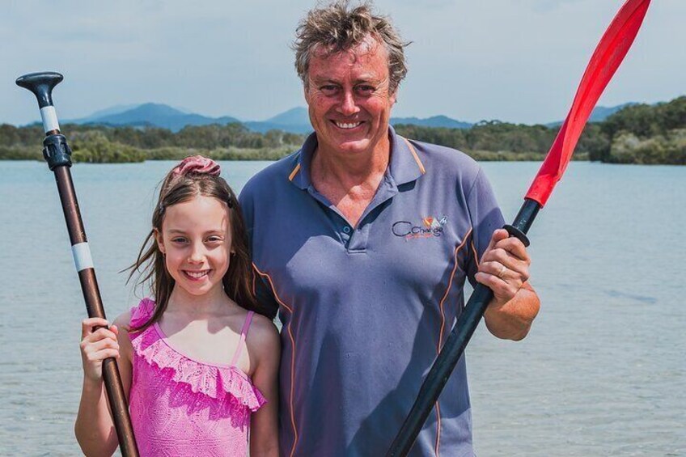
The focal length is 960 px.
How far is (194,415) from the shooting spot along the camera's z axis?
9.91ft

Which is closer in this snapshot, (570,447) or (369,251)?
(369,251)

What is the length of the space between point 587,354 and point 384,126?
7365mm

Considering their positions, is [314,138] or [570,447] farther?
[570,447]

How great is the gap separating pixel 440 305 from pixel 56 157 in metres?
1.26

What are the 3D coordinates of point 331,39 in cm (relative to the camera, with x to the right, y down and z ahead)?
(-4, -57, 289)

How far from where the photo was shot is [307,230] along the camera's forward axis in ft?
9.84

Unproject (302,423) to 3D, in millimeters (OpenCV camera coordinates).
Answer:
(-128, 609, 2984)

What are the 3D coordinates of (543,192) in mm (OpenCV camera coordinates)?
(615, -109, 2934)

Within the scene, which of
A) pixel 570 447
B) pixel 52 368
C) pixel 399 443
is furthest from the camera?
pixel 52 368

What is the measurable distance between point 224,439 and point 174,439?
0.51ft

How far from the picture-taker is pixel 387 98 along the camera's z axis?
118 inches

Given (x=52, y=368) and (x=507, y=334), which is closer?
(x=507, y=334)

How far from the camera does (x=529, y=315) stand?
294 centimetres

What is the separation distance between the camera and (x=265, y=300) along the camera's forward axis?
3.14 m

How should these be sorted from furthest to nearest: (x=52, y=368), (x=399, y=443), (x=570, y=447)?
1. (x=52, y=368)
2. (x=570, y=447)
3. (x=399, y=443)

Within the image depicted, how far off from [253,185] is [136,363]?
27.3 inches

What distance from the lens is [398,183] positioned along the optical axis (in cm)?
300

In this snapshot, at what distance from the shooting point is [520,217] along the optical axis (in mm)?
2857

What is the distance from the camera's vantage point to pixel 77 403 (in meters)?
8.10

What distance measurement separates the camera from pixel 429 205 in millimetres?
2979

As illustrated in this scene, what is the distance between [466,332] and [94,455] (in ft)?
4.16

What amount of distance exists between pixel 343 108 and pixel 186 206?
0.62m
